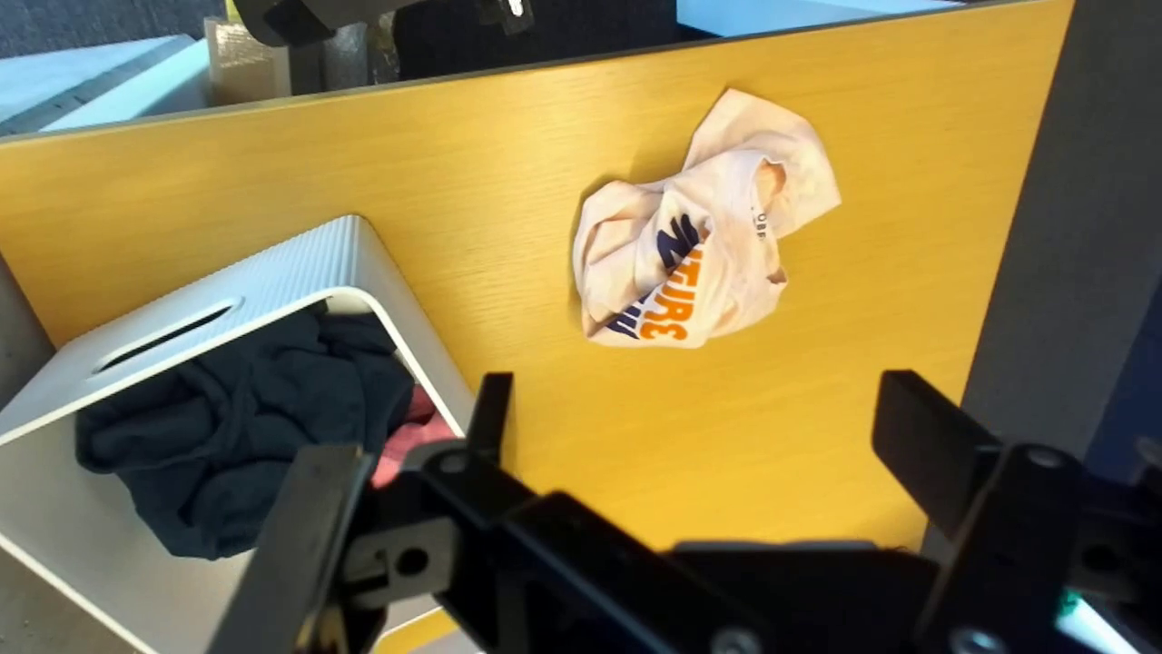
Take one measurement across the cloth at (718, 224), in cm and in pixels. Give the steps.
True span ≈ 27.1 cm
Edge pixels: (583, 329), (822, 145)
Span in the image = √((822 - 583)² + (329 - 145)²) = 302 px
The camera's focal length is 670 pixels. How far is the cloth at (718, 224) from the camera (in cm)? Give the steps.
Depth = focal length × true span / span in the image = 670 × 27.1 / 302 = 60.1 cm
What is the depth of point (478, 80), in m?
0.510
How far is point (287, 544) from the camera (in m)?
0.094
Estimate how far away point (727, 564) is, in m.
0.093
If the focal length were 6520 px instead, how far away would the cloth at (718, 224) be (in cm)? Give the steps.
Depth = focal length × true span / span in the image = 6520 × 27.1 / 302 = 585.1 cm
